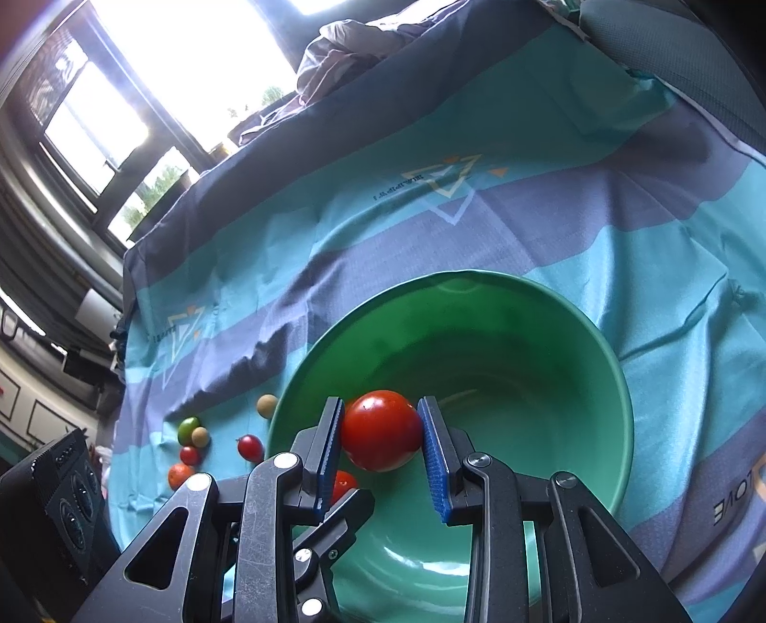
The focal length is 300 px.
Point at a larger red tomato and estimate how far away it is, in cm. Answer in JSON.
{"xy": [382, 430], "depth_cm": 9.8}
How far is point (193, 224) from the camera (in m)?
0.530
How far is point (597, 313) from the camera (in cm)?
18.5
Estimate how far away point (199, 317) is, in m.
0.528
